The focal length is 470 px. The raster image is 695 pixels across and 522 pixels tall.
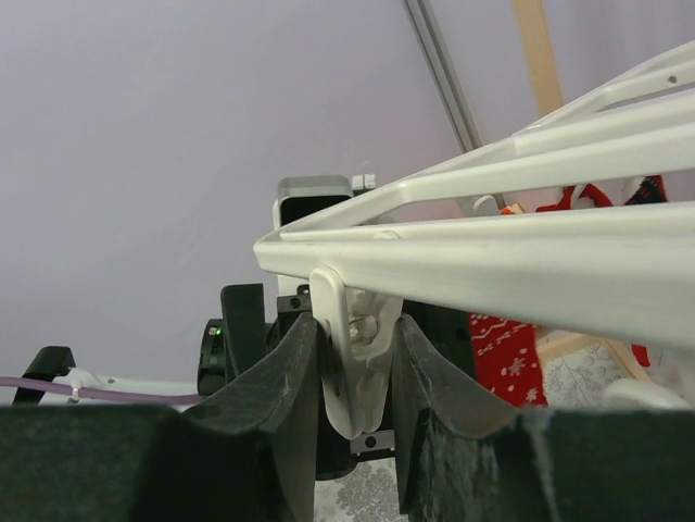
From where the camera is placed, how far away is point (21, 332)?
0.707m

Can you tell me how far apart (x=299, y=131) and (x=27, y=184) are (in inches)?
15.38

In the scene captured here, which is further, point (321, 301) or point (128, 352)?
point (128, 352)

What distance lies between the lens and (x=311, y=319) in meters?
0.136

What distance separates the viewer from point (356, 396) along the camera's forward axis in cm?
14.4

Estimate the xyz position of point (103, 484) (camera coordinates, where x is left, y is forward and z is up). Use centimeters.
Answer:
(1.6, 3.1, -1.5)

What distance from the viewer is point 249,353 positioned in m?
0.241

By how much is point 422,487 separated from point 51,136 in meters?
0.732

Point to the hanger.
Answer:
(569,272)

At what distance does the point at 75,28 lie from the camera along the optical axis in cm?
61.5

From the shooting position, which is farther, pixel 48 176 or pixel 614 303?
pixel 48 176

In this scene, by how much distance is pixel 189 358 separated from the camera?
81.7cm

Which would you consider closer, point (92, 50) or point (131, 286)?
point (92, 50)

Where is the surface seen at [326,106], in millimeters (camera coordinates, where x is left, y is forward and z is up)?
(34, 762, 250)

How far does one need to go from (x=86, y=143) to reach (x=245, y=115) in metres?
0.225

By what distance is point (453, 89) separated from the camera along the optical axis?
2.649 feet

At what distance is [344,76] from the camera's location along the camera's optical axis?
29.80 inches

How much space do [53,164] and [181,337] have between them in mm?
324

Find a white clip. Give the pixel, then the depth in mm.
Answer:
(357, 359), 144 mm
